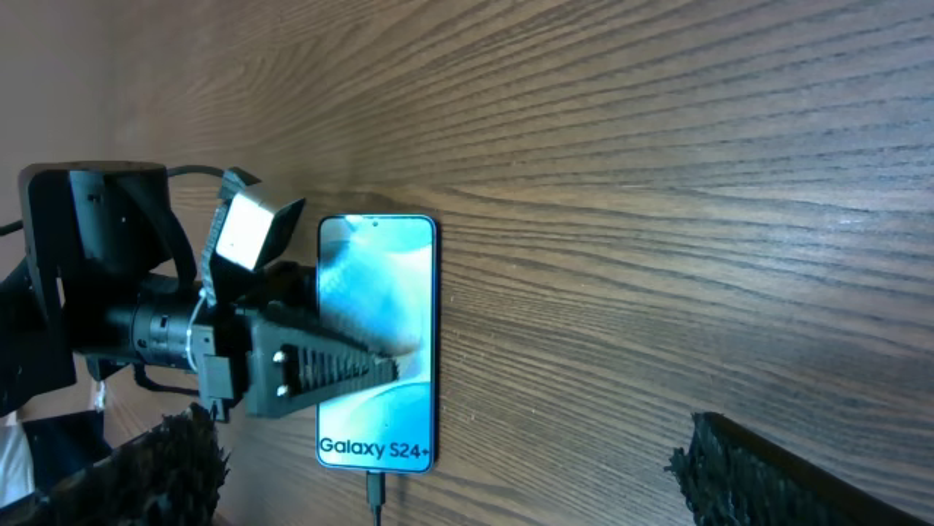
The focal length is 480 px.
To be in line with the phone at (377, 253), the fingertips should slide 0.053 m to the left.
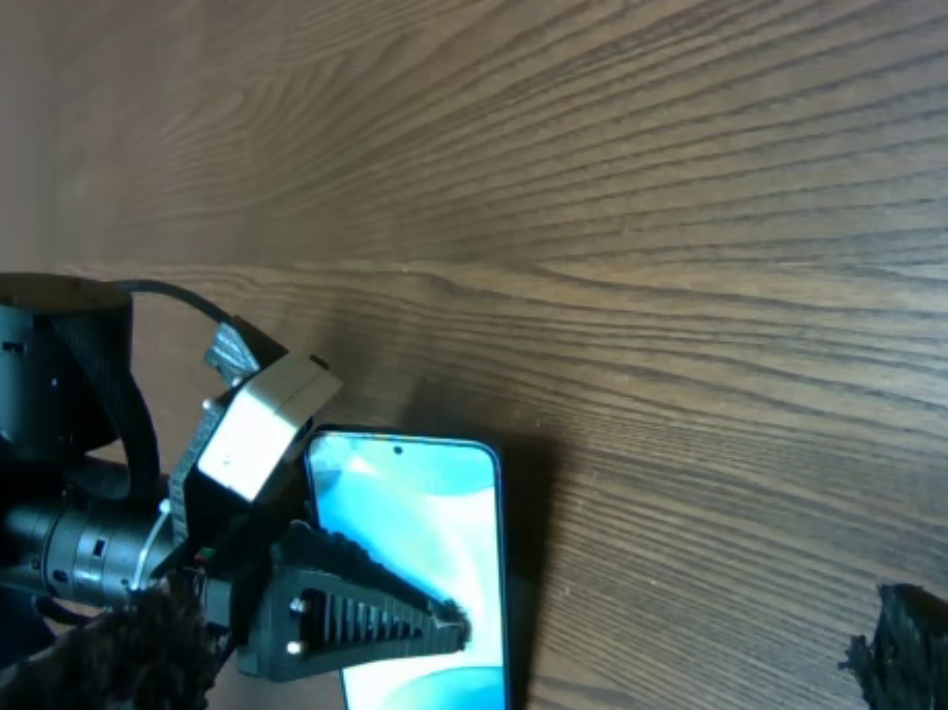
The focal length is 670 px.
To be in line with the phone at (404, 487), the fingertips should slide 0.057 m to the left.
